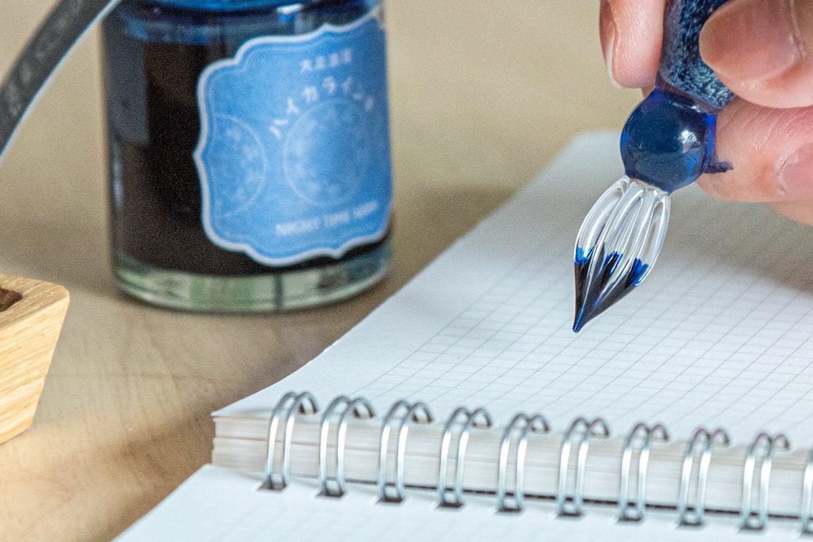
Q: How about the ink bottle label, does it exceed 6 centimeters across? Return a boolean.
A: False
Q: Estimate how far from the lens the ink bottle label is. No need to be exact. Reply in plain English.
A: It's about 36 centimeters away.
